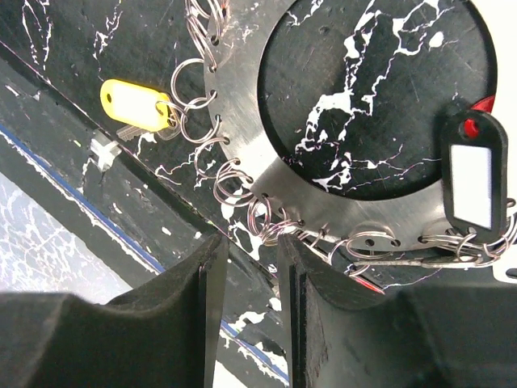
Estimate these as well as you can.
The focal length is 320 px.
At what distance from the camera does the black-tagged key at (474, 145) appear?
Close to 10.3 centimeters.

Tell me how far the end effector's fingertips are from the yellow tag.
9.5 centimeters away.

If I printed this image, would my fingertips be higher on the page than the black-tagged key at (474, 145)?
No.

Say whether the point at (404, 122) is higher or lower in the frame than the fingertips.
The point at (404, 122) is higher in the frame.

